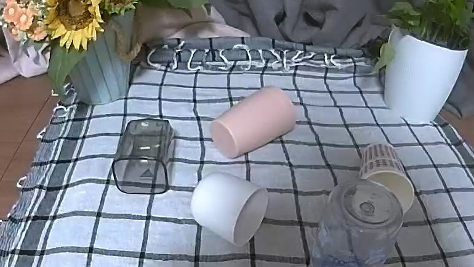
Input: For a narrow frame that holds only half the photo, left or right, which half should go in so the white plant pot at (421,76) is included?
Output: right
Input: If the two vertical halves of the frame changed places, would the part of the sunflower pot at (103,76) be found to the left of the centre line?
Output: no
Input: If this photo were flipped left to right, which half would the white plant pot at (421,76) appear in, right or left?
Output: left
